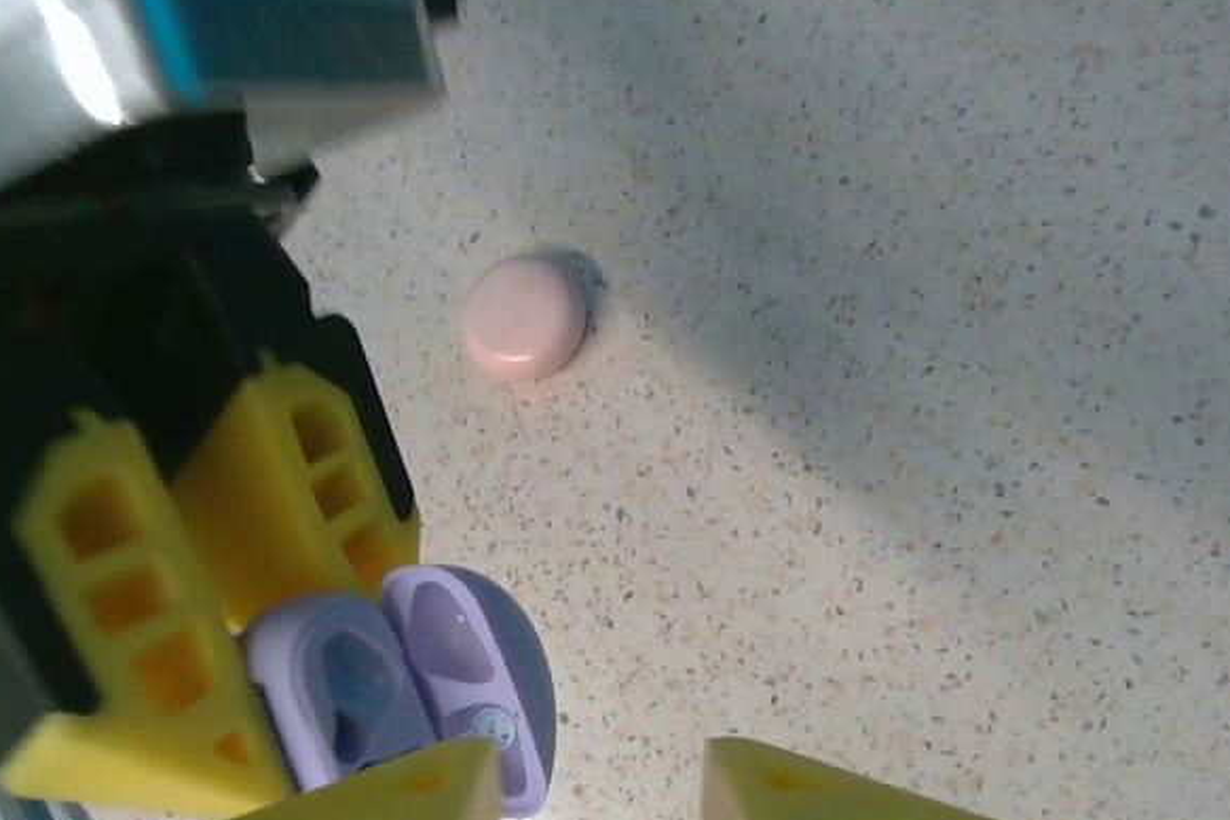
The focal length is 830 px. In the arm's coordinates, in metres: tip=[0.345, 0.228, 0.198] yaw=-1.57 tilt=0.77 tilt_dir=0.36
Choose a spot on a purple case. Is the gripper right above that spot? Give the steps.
Purple case: pixel (474, 651)
Where the gripper would land: (788, 716)
Gap right in the picture ≈ -0.032 m
Gap up in the picture ≈ 0.015 m
Picture right, in the arm's axes = (cos(yaw), sin(yaw)) = (cos(-1.57), sin(-1.57)) = (0.001, -1.000)
Picture up, in the arm's axes = (-sin(yaw), cos(yaw)) = (1.000, 0.001)
Move = gap right × picture right + gap up × picture up = -0.032 × (0.001, -1.000) + 0.015 × (1.000, 0.001) = (0.015, 0.032) m
New position = tip + move = (0.345, 0.228) + (0.015, 0.032) = (0.360, 0.260) m
Distance to move = √(0.015² + 0.032²) = 0.035 m
Lined up (within 0.02 m)? 0.035 ≥ 0.02, so no
